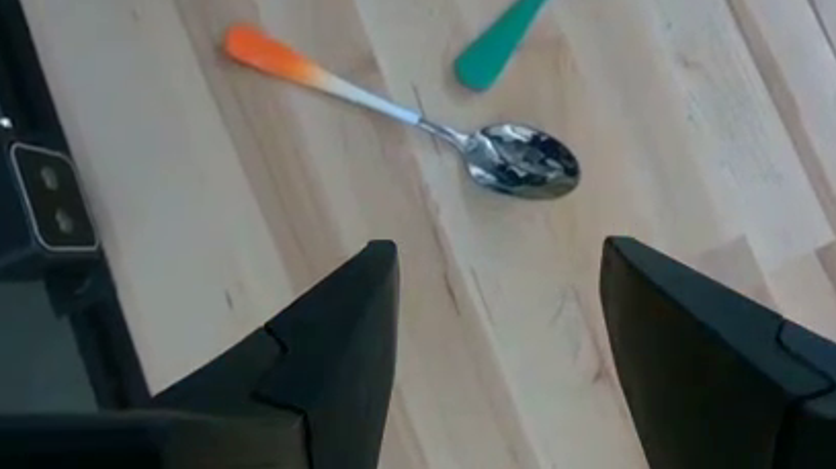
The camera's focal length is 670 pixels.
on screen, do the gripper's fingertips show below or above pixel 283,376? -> In the frame, the gripper's fingertips are above pixel 283,376.
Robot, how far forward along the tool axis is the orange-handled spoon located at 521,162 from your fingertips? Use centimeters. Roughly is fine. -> 18 cm from the fingertips.
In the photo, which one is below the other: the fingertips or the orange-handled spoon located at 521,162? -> The fingertips appear below the orange-handled spoon located at 521,162 in the photo.
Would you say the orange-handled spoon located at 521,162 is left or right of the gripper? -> I'd say right.
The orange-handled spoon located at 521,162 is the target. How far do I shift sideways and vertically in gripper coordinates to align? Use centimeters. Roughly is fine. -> The gripper should go 2 cm to the right and 5 cm down.
